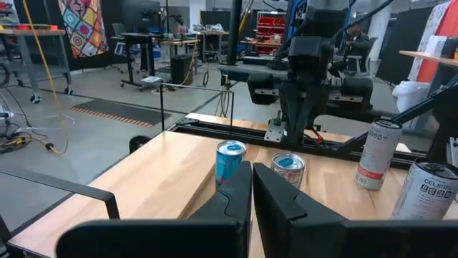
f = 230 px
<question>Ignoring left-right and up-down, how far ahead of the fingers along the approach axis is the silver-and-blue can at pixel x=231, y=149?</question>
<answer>Roughly 10.4in.</answer>
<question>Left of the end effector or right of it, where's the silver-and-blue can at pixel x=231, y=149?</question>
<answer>The silver-and-blue can at pixel x=231, y=149? left.</answer>
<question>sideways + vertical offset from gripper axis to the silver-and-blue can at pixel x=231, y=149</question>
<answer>The gripper should go 0.4in left and 4.3in down.</answer>
